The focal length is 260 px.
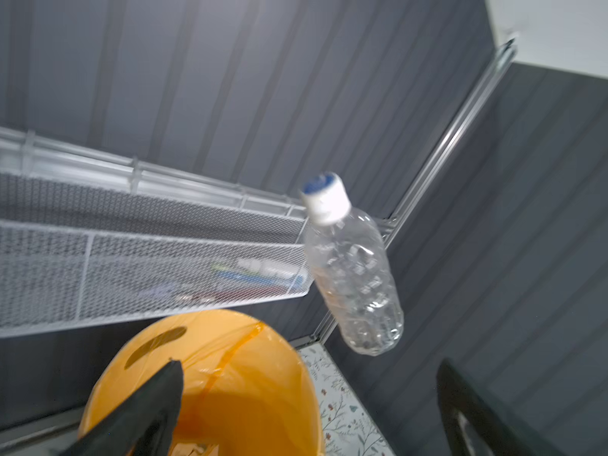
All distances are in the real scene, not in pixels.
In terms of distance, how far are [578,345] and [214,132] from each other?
0.760 m

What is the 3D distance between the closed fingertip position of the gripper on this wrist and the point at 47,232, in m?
0.222

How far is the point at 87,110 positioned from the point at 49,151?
0.172 ft

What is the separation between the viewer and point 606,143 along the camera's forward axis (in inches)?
19.14

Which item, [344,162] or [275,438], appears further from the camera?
[344,162]

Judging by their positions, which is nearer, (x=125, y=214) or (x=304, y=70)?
(x=125, y=214)

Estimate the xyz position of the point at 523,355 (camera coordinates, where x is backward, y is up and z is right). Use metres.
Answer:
(-0.552, -0.260, 0.483)

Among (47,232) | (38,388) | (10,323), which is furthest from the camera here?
(38,388)

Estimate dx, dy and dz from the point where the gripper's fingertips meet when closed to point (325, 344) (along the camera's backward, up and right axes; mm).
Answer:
(-856, -355, 78)

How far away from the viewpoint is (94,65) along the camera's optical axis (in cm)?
25.1

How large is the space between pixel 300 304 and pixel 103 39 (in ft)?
2.190

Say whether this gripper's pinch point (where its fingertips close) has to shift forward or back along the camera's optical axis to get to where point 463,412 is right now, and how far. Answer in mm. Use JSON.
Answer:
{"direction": "back", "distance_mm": 17}

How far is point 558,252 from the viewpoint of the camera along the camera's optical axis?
1.720ft

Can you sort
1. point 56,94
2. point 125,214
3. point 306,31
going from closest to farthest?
point 56,94 < point 125,214 < point 306,31

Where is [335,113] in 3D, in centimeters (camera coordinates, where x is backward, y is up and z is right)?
(-43.7, 18.3, 5.4)

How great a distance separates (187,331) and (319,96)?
1.308ft

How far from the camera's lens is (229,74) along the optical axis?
0.318 metres

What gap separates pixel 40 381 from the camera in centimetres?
41.5

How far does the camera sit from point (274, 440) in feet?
1.270

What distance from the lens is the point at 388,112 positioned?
508mm

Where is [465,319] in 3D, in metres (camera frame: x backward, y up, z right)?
(-0.635, -0.215, 0.405)

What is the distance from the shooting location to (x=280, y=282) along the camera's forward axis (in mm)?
434

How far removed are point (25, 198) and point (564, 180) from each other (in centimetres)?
86.2

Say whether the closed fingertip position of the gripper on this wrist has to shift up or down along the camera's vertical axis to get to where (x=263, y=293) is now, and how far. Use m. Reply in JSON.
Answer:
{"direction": "down", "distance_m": 0.044}

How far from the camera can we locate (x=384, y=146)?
56.5 centimetres

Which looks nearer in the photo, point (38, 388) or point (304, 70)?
point (304, 70)

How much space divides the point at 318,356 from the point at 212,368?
47.8 cm
